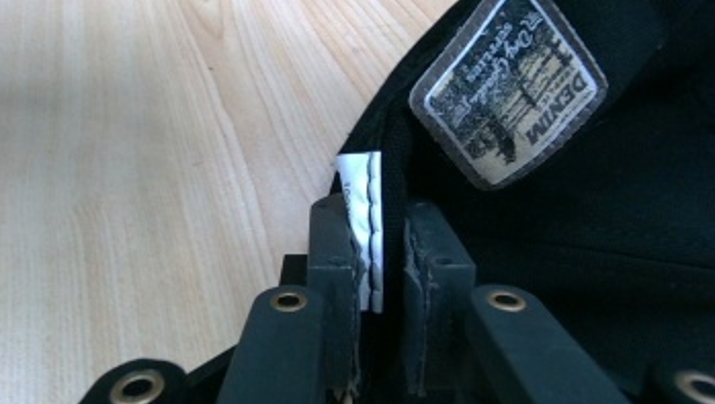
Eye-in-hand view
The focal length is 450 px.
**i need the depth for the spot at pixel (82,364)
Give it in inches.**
5.0 inches, roughly.

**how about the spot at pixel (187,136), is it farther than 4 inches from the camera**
yes

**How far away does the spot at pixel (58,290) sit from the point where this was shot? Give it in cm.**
I'd estimate 13.8 centimetres.

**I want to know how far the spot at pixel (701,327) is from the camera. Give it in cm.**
It's roughly 14.5 centimetres from the lens.

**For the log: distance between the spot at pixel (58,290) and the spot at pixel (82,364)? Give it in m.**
About 0.028 metres apart.

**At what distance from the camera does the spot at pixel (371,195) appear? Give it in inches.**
I'd estimate 3.4 inches.

